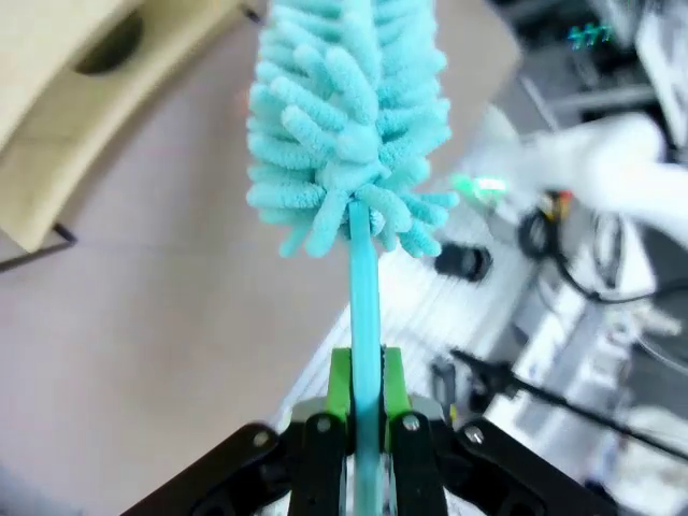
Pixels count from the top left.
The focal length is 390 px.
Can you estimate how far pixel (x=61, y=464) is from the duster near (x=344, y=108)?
660 millimeters.
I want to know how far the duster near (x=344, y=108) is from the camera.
125 millimeters.
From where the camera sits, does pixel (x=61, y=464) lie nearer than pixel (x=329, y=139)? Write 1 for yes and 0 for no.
0
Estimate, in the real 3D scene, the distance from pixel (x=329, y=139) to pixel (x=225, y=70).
442 millimeters.
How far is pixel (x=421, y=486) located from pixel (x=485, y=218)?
841 millimeters.
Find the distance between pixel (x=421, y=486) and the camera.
80 millimeters.
